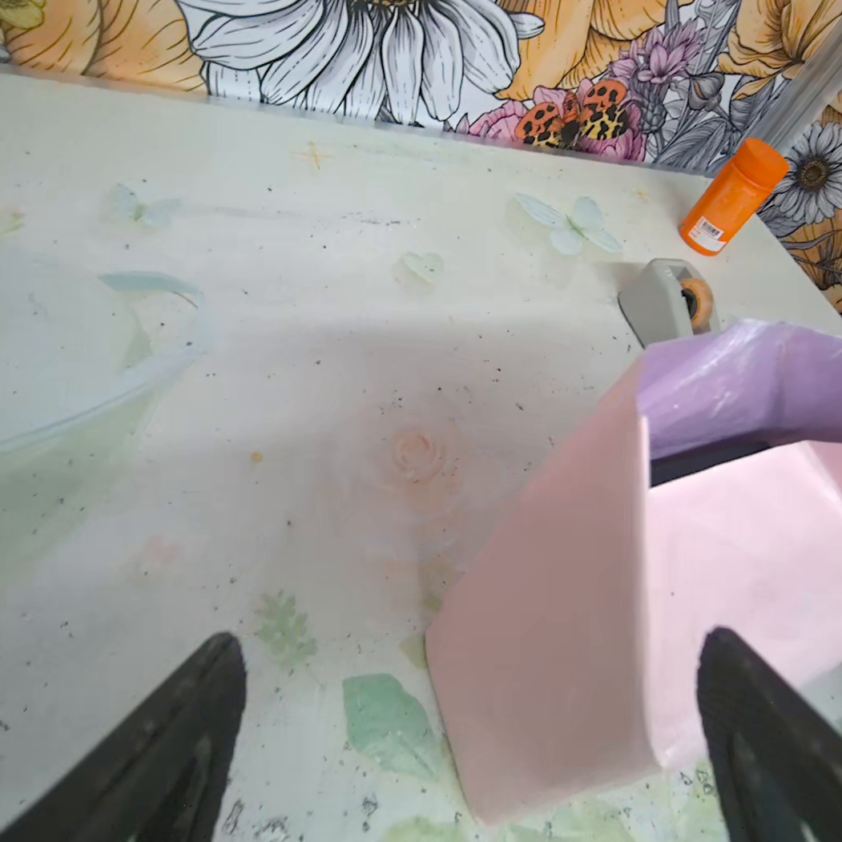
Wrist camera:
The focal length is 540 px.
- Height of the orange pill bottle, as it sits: 10.9 cm
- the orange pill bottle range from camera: 53.8 cm
